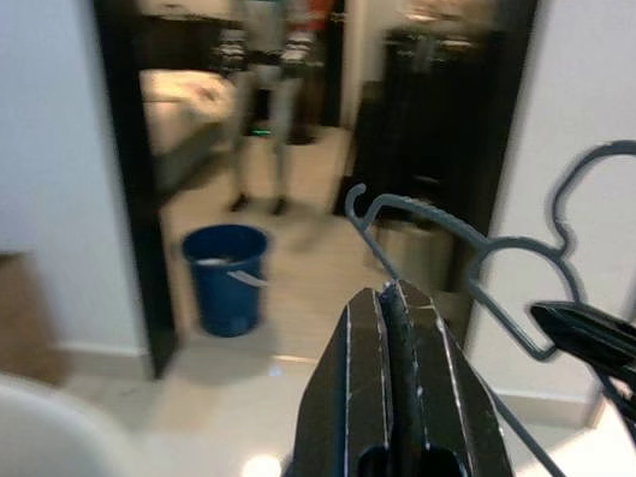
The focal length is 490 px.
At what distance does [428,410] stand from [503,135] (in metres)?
0.969

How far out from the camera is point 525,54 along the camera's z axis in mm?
888

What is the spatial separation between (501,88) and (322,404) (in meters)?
0.966

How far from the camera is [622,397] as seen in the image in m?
0.258

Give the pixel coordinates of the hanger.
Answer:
(524, 261)

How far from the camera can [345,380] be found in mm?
74

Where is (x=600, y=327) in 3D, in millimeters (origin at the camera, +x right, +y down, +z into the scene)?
(166, 52, 277)

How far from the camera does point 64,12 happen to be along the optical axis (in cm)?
91.4

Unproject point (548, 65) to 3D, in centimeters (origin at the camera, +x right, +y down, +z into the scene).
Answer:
(42.9, -32.2, 88.6)

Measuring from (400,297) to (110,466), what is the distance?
0.294 meters

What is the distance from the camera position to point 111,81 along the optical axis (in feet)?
3.135

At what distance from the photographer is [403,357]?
0.079 m

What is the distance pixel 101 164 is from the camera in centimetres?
100.8

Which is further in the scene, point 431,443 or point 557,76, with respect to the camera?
point 557,76

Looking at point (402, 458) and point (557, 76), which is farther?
point (557, 76)

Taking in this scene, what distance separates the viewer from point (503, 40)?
35.66 inches

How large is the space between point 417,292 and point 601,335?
234 mm
